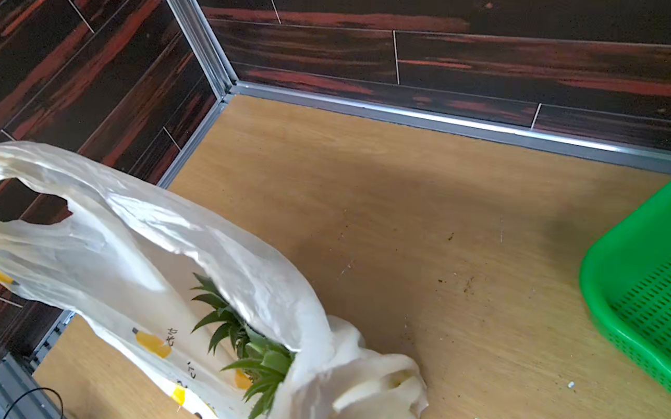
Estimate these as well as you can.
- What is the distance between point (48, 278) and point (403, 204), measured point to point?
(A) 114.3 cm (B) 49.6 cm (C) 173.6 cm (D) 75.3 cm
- B
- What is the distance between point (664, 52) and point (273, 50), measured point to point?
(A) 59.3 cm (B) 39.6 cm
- A
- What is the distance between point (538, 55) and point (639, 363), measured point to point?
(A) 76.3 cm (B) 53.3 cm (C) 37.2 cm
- C
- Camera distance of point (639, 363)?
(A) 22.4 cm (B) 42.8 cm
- B
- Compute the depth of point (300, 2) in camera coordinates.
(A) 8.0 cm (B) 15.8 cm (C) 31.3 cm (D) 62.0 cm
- D
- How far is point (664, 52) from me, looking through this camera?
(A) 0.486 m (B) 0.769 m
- A
